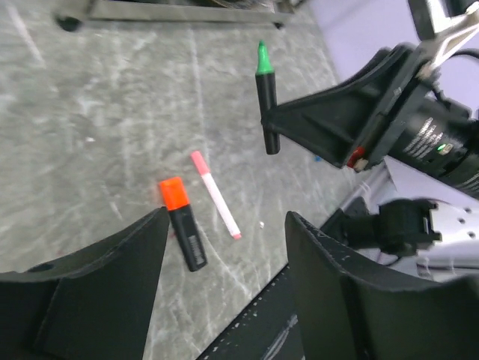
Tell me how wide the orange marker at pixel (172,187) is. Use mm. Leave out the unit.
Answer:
24
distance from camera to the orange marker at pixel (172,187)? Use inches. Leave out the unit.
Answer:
12.6
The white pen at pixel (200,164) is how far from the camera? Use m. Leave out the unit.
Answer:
0.360
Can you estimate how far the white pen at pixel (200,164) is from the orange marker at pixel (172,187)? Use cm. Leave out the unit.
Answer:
5.5
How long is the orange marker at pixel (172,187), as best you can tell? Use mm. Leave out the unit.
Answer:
104
